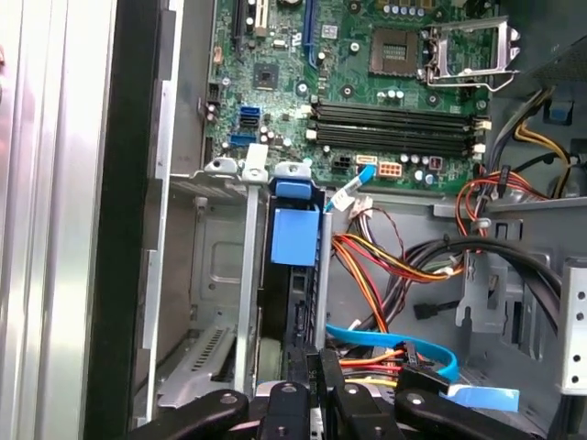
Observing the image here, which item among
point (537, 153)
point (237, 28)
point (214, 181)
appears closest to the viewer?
point (214, 181)

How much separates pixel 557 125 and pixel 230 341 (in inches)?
13.54

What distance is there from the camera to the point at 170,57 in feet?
0.530

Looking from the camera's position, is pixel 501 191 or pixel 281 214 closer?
pixel 281 214

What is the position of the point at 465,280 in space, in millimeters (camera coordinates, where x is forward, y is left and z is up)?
(272, -130, -42)

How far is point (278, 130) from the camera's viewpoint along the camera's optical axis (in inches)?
12.30

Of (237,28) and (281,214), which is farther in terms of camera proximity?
(237,28)

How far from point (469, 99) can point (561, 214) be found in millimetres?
140

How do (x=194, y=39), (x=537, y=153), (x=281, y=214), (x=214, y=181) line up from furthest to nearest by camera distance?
(x=537, y=153) → (x=194, y=39) → (x=214, y=181) → (x=281, y=214)

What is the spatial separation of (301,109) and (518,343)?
0.916 feet

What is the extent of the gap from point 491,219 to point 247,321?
0.730ft

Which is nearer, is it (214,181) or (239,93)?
(214,181)

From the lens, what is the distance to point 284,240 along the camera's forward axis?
0.172 m

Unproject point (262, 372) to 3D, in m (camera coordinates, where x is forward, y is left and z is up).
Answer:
(0.176, 0.015, -0.072)

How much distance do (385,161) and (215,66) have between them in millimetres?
168

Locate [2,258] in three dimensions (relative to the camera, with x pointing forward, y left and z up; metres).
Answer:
(0.326, 0.265, -0.031)

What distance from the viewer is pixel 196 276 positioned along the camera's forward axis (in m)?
0.324

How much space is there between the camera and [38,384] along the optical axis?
32.8 cm

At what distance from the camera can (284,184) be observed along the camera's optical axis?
6.56 inches

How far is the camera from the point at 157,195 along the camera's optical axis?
162mm

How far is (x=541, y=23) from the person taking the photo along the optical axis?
0.267 m

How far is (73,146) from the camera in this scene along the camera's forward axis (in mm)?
328

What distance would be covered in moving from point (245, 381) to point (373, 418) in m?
0.100
